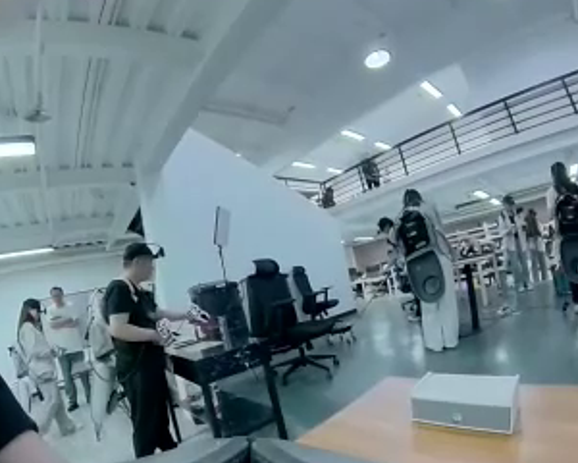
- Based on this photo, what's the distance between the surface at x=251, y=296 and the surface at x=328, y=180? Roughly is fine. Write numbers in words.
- Three hundred fifty-two centimetres.
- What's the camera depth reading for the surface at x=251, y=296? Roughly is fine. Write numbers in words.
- Two hundred ninety-six centimetres.
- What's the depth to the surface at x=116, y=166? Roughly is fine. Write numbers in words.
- Three hundred eighteen centimetres.
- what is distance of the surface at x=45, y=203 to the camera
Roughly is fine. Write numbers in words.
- Three hundred nineteen centimetres.
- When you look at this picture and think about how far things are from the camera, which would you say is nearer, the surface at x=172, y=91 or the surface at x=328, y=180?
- The surface at x=172, y=91.
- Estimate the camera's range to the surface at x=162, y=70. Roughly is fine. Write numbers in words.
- Two hundred ten centimetres.
